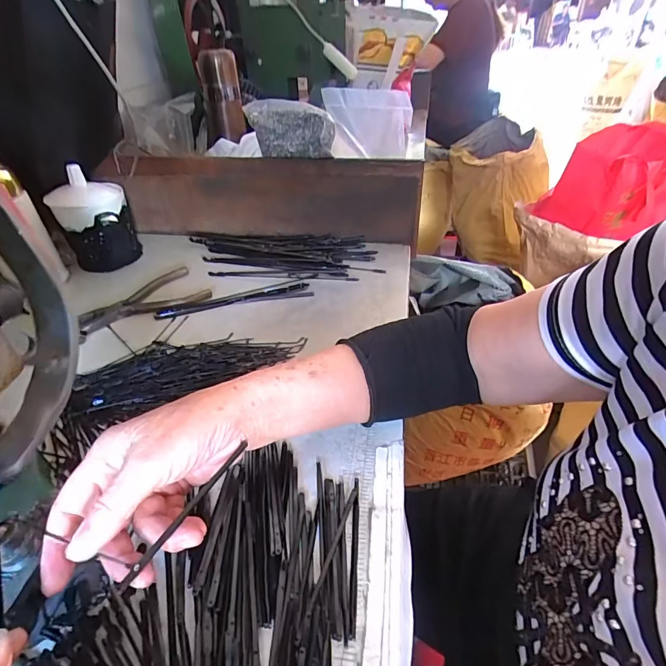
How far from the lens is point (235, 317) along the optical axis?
0.472m

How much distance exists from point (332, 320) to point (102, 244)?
323 mm

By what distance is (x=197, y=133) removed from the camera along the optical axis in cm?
77.0

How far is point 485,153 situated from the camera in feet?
5.631

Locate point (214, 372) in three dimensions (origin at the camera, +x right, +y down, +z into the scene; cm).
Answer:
(-11.5, 3.8, 39.2)

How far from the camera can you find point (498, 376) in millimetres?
316

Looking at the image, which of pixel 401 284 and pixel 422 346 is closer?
pixel 422 346

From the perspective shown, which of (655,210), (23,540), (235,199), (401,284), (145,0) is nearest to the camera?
(23,540)

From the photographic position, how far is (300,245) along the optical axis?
0.579 metres

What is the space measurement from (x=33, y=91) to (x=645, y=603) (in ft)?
2.202

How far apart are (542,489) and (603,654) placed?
96mm

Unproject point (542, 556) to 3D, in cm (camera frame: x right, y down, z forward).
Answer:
(13.0, 13.8, 25.2)

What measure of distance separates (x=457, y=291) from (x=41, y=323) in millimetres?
800

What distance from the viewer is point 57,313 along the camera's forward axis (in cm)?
25.0

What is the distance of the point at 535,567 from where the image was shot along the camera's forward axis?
255 mm

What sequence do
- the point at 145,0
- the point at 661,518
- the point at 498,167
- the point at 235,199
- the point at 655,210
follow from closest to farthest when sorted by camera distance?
the point at 661,518, the point at 235,199, the point at 145,0, the point at 655,210, the point at 498,167

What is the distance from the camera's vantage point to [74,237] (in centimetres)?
53.8

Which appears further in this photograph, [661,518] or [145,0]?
[145,0]

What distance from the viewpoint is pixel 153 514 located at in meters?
0.244

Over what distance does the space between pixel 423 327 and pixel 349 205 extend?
309 mm

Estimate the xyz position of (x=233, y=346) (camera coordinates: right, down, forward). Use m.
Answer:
(-0.106, 0.014, 0.431)

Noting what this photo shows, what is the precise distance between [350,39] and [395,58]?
0.129 m

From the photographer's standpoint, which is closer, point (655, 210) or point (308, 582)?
point (308, 582)
